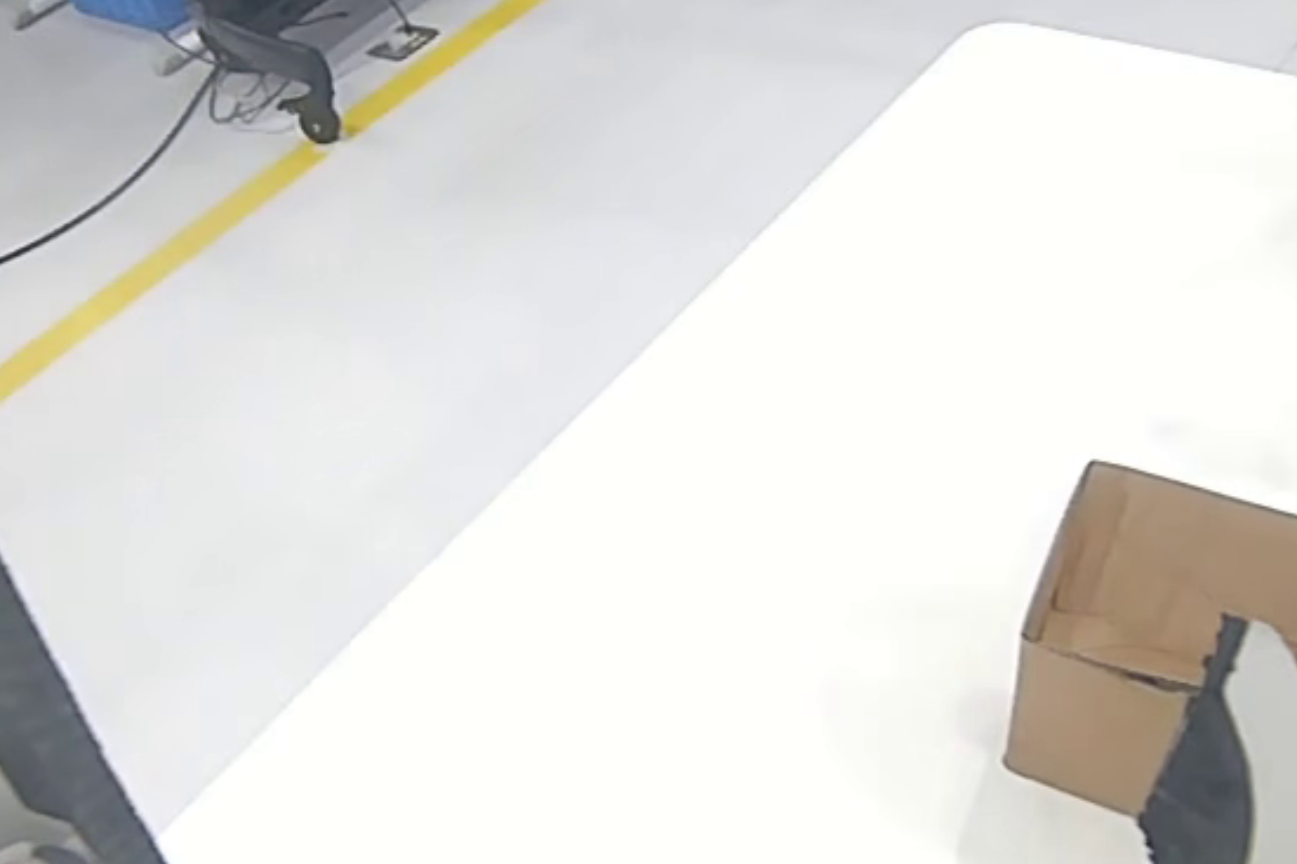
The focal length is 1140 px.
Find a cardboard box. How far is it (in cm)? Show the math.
Pixel: (1152, 561)
Edge pixels: (1132, 813), (1222, 496)
Span in the image = sqrt((1222 - 1132)^2 + (813 - 496)^2) = 330 px
True span: about 11.0 cm
Distance from the camera = focal length * true span / span in the image = 1140 * 11.0 / 330 = 38.0 cm
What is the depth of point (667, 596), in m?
0.482
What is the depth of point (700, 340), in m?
0.576
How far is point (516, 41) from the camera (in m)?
2.181
